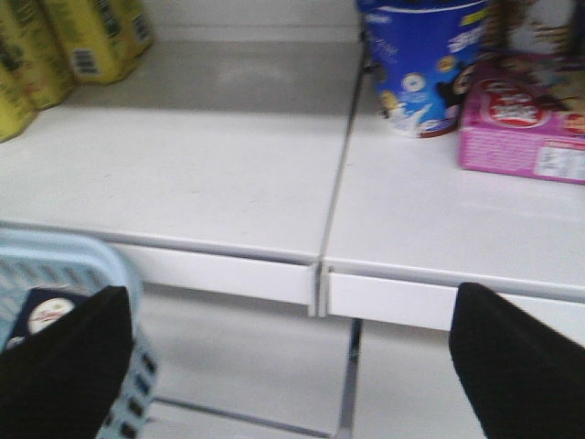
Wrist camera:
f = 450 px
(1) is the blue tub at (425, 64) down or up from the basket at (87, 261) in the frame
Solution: up
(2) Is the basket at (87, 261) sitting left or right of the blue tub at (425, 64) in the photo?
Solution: left
